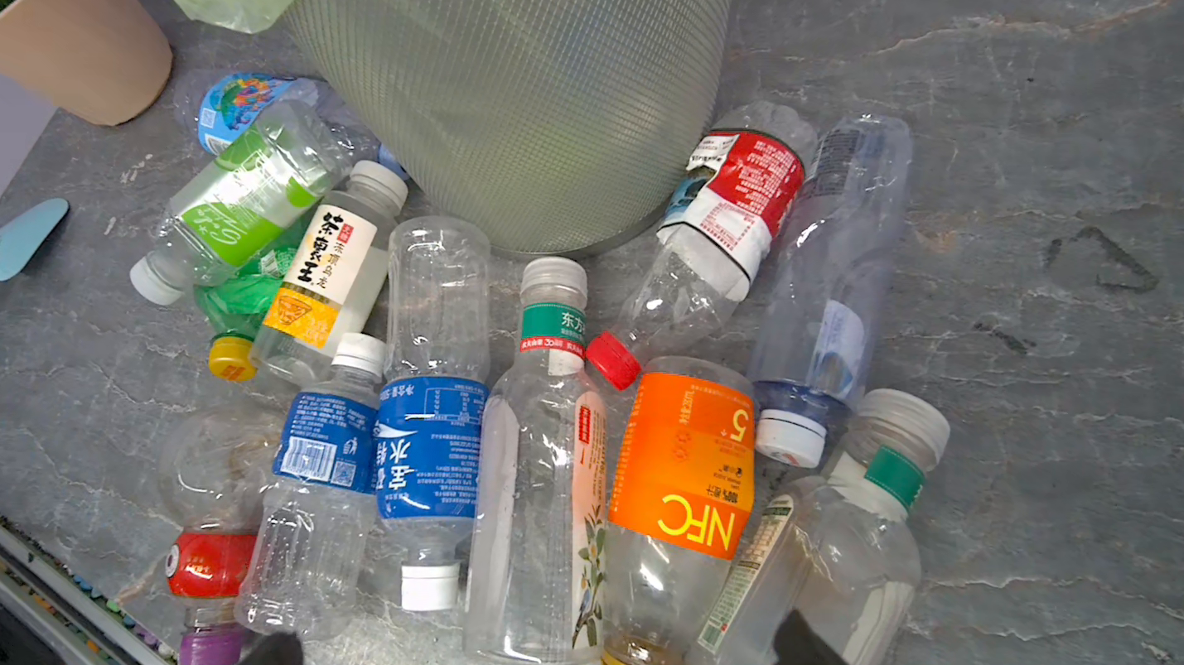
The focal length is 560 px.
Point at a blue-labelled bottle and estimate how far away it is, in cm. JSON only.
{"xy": [837, 252], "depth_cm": 28.6}
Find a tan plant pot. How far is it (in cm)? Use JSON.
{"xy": [74, 41], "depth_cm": 46.2}
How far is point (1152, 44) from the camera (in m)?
0.33
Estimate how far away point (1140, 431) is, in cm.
27.4
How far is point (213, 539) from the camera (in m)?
0.33
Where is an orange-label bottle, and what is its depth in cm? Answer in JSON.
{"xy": [688, 479], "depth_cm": 26.8}
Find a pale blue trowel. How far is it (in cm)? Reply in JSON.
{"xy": [2, 255], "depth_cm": 49.3}
